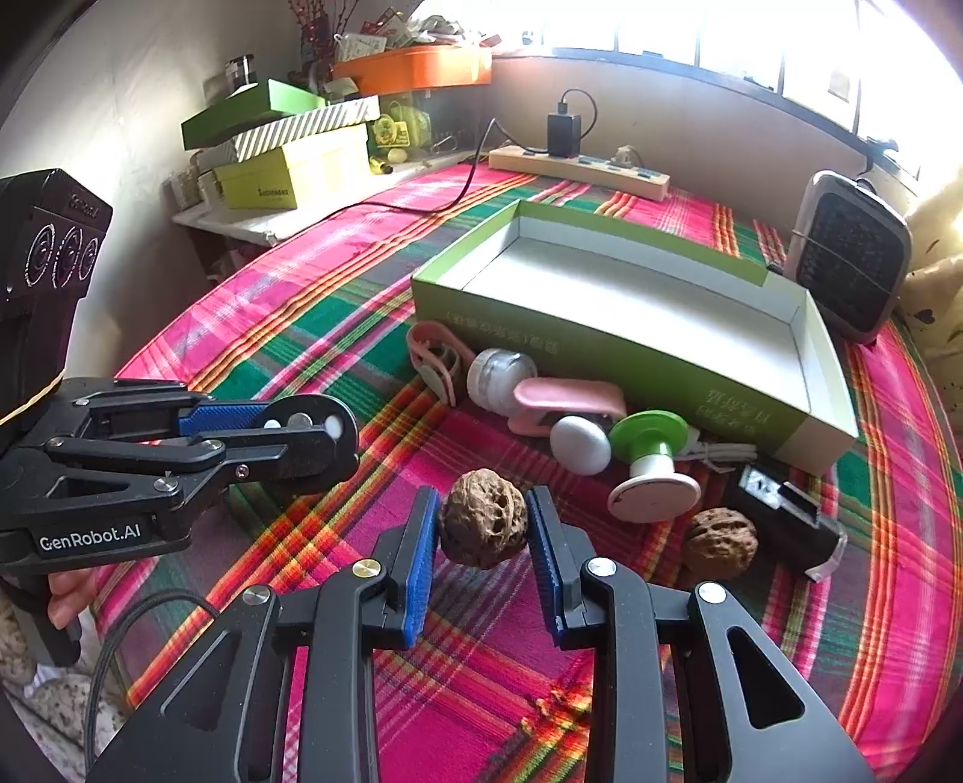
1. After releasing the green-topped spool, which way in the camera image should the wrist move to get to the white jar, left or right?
left
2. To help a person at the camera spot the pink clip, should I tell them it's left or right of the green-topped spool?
left
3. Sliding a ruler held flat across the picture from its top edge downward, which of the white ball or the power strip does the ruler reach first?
the power strip
